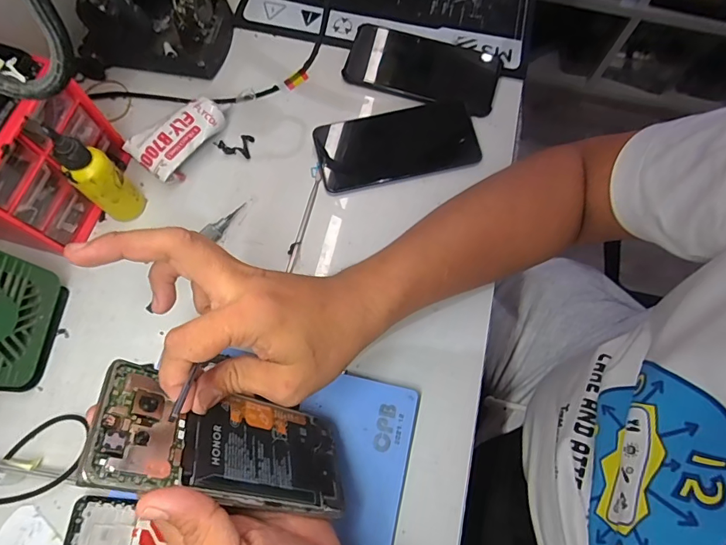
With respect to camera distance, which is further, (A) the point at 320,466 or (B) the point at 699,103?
(B) the point at 699,103

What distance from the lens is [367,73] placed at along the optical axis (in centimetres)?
46.7

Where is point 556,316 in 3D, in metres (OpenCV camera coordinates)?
(0.244, 0.055, 0.542)

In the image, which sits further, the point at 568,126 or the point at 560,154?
the point at 568,126

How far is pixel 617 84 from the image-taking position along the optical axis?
56.27 inches

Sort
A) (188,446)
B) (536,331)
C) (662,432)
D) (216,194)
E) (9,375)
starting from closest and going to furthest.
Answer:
(188,446)
(662,432)
(9,375)
(216,194)
(536,331)

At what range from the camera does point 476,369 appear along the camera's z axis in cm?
37.9

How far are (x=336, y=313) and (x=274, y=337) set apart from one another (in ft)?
0.138

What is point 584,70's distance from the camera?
4.608ft

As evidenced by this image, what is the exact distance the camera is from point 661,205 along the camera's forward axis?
0.979 feet

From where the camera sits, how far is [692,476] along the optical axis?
0.812 feet

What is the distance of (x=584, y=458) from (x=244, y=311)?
0.299m

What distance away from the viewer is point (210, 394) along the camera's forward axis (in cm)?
26.1

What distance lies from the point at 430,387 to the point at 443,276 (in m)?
0.110

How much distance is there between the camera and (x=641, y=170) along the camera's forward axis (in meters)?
0.310

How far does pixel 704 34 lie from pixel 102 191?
5.555 feet

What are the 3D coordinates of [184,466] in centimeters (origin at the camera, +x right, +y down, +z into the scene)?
(-9.8, 10.6, 23.5)

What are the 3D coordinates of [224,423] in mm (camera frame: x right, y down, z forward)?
(-87, 95, 269)

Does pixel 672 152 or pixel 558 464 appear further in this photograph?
pixel 558 464

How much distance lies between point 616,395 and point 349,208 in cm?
28.4

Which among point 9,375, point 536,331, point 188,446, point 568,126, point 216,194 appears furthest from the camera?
point 568,126

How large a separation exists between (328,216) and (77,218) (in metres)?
0.239

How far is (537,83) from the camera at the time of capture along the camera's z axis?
1.450 meters
